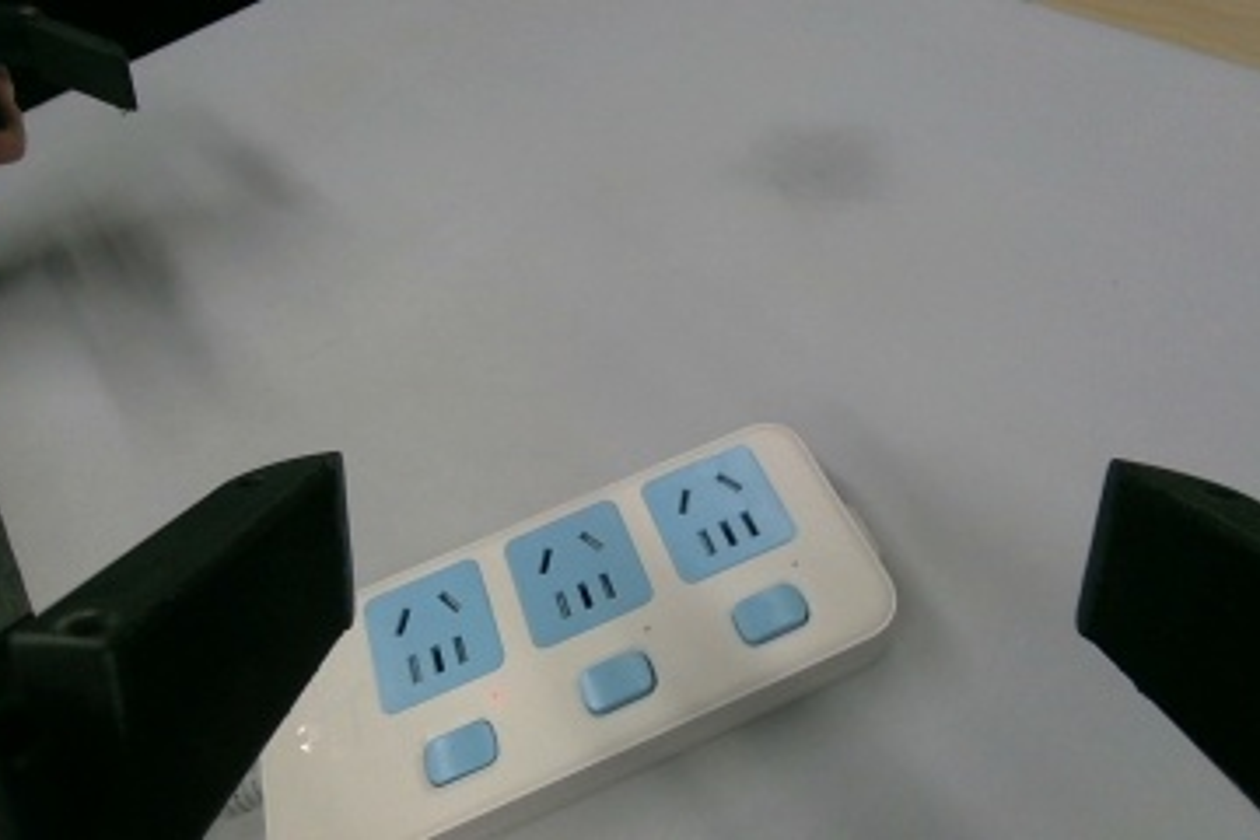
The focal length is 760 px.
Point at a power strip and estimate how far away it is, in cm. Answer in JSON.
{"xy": [603, 635], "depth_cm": 19.6}
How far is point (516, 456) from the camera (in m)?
0.269
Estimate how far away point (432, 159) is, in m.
0.382
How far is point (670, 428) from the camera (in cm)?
26.6
